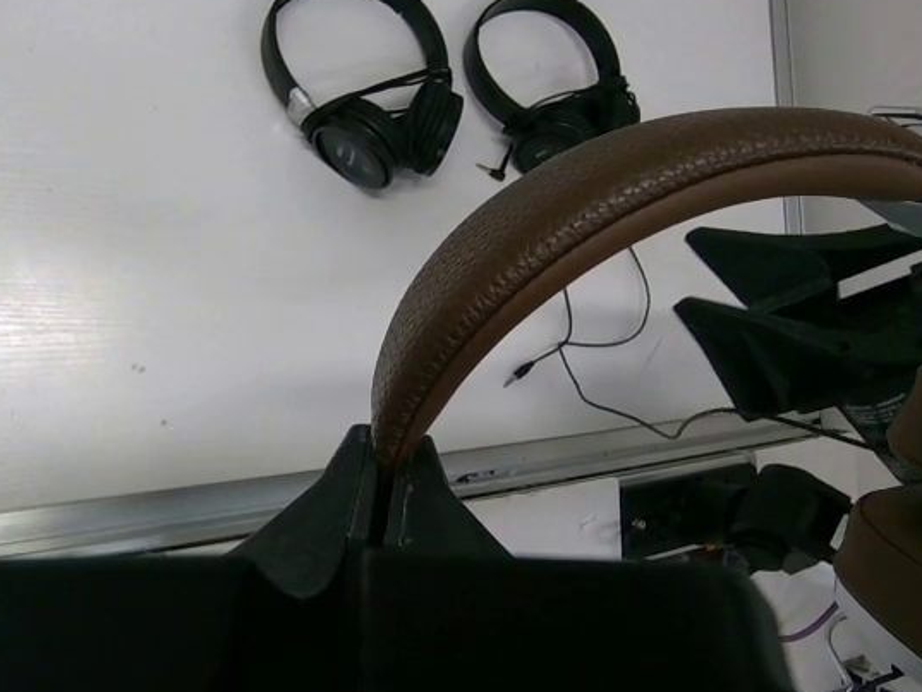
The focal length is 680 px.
**Question:** need width of the ear cup near column 357, row 138
Answer in millimeters.
**Answer:** 63

**Question:** Compute the depth of the brown headband near column 636, row 181 in camera coordinates. Answer in millimeters.
**Answer:** 104

